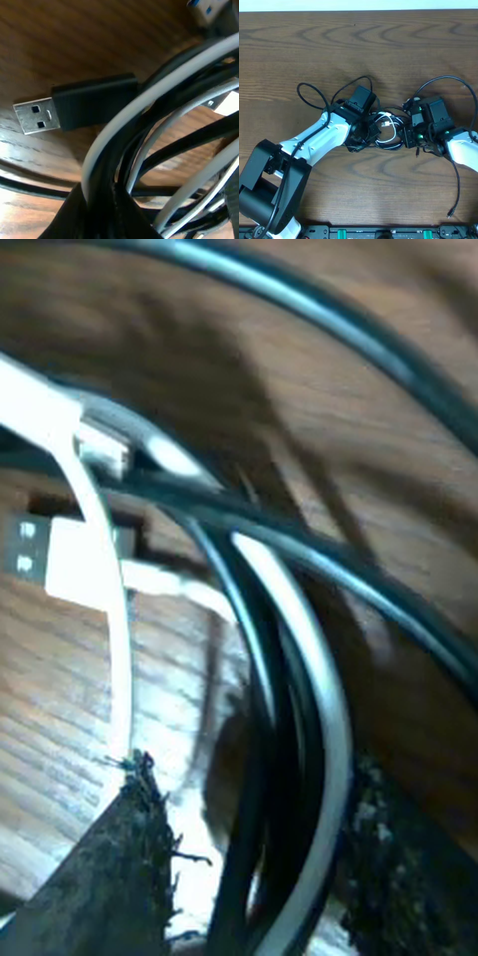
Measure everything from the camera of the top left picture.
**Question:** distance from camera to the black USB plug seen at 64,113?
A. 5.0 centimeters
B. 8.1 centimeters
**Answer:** B. 8.1 centimeters

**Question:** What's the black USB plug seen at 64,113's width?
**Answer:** 1.7 centimeters

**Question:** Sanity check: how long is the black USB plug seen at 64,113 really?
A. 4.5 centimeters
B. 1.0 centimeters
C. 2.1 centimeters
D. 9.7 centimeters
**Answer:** A. 4.5 centimeters

